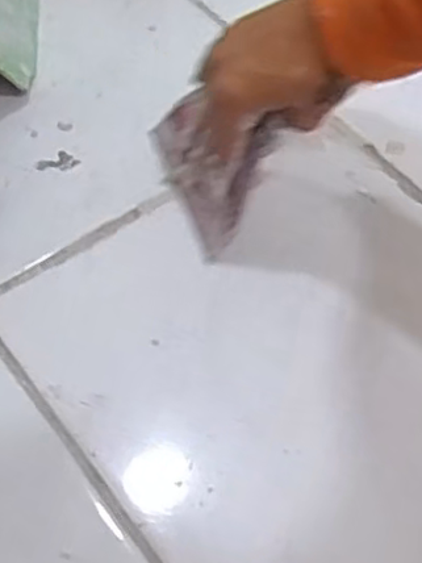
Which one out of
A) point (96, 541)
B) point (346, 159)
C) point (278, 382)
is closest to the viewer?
point (96, 541)

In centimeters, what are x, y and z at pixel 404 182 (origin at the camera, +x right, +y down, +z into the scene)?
(14.0, -7.2, 59.6)

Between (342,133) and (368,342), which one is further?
(342,133)

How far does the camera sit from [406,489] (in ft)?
1.557

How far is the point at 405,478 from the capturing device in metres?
0.479

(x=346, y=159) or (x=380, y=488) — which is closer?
(x=380, y=488)

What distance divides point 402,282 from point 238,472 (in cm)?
17.0

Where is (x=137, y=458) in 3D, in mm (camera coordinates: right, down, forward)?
(-42, 100, 476)

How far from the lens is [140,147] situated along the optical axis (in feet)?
2.009

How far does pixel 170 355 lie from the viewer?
1.682 ft

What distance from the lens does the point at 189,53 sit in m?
0.666

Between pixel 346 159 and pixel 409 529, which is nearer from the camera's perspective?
pixel 409 529

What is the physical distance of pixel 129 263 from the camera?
54.7 centimetres

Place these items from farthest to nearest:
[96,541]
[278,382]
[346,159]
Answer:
[346,159] > [278,382] > [96,541]

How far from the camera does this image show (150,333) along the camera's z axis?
1.709 feet

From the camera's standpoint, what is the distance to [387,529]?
463mm

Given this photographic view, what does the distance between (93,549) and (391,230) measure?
0.284m

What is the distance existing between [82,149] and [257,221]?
0.141 metres

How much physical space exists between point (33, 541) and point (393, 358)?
23.5 cm

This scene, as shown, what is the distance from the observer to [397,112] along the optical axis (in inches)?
24.54

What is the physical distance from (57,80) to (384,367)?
1.099 ft

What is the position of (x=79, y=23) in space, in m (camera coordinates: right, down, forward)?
(-0.109, -0.215, 0.681)

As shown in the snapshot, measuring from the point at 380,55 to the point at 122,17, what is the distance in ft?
1.015
